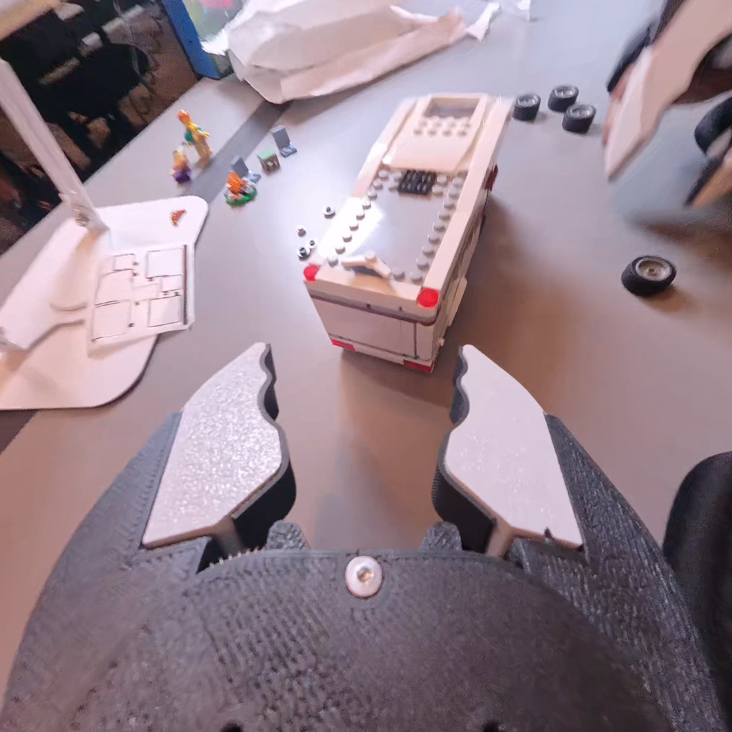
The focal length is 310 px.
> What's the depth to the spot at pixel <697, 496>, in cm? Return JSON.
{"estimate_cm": 13.4}
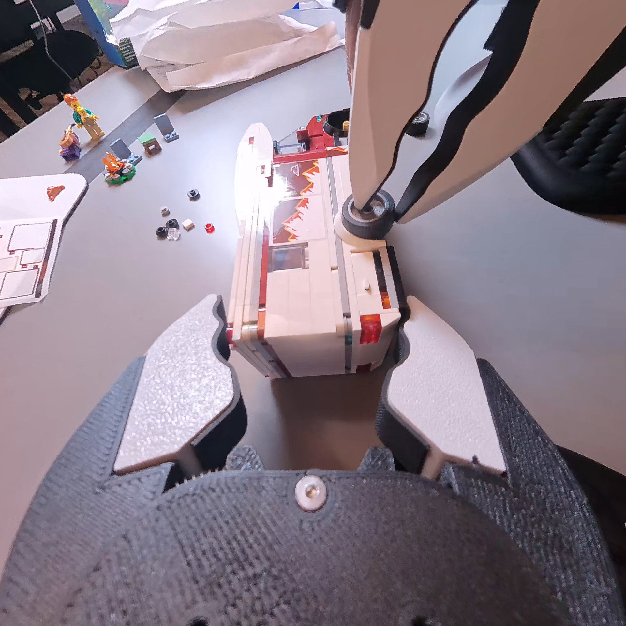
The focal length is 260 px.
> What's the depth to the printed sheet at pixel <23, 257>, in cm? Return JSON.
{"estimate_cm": 23.0}
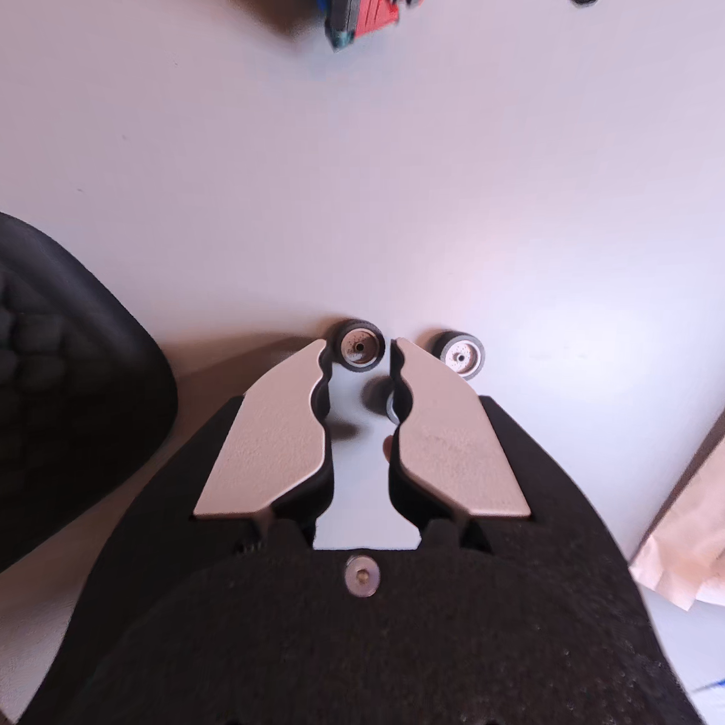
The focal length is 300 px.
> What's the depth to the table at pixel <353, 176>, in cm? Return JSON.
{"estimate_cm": 13.1}
